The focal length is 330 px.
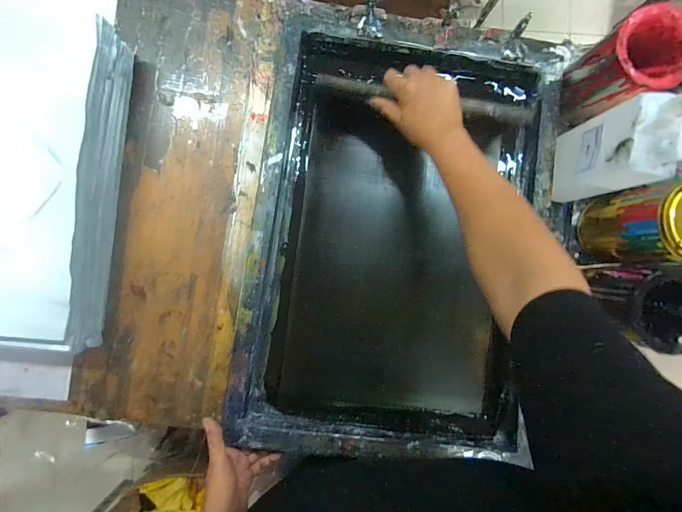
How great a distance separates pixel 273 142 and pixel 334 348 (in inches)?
13.15

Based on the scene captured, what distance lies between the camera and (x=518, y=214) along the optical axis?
33.6 centimetres

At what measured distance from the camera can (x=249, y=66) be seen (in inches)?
21.92

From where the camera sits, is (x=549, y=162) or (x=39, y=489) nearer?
(x=549, y=162)

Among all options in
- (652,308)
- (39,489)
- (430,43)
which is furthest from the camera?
(39,489)

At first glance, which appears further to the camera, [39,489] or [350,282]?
[39,489]

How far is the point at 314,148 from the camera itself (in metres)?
0.540

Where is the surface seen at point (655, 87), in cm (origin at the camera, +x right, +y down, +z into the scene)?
(44.4, -23.7, 45.7)

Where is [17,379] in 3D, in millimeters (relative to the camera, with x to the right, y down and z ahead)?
(-537, 206, 548)

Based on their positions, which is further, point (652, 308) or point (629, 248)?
point (629, 248)

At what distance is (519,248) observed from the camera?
0.321 metres

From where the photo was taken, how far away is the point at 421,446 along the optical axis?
1.520 ft

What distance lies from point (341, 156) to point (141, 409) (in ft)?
1.789

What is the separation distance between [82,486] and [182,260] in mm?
1529

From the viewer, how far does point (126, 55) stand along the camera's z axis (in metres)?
0.536

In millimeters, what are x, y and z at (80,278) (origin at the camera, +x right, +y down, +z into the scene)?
(-386, 34, 488)

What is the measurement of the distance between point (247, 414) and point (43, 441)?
1565mm

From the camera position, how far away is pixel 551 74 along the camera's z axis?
1.690 feet

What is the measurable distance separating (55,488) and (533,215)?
6.531ft

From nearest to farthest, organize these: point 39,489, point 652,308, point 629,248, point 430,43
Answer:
point 652,308 < point 629,248 < point 430,43 < point 39,489

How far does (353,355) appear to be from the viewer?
0.526m

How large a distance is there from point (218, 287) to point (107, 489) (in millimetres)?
1513

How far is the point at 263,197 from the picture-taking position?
0.488m
